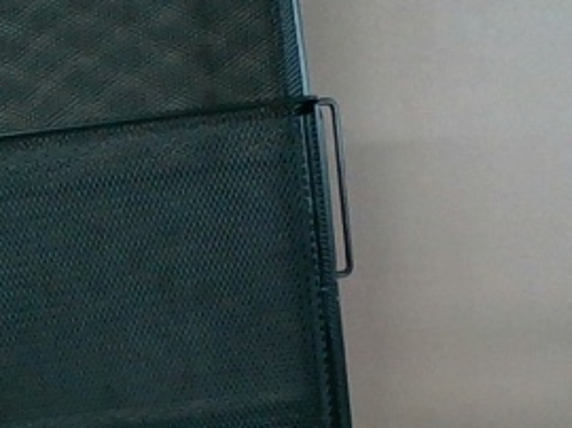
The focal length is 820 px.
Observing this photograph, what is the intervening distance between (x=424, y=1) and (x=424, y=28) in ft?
0.057

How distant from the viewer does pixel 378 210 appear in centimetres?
56.8

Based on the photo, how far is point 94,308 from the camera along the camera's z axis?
538mm

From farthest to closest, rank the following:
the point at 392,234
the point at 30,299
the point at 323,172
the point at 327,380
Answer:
the point at 392,234 → the point at 30,299 → the point at 327,380 → the point at 323,172

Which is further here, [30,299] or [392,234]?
[392,234]

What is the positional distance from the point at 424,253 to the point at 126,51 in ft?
0.792

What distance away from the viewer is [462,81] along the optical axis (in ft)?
1.864

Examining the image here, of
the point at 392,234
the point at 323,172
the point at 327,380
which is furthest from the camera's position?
the point at 392,234

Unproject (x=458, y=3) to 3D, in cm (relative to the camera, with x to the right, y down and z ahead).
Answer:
(11.0, -13.6, 56.5)

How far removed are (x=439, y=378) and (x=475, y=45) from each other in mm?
225

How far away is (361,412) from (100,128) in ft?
0.945

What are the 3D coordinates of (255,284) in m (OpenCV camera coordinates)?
(-0.021, 0.048, 0.549)

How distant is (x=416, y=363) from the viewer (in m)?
0.576

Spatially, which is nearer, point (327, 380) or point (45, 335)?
point (327, 380)

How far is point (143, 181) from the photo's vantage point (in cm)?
54.0

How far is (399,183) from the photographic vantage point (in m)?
0.568

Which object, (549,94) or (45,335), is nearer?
(45,335)

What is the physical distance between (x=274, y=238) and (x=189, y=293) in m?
0.067

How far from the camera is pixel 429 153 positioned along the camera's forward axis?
1.867 ft

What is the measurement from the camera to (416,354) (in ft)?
1.890

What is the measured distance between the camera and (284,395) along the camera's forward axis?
555mm

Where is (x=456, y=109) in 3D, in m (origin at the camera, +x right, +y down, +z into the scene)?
(0.111, -0.068, 0.569)

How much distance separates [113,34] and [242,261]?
17.1cm
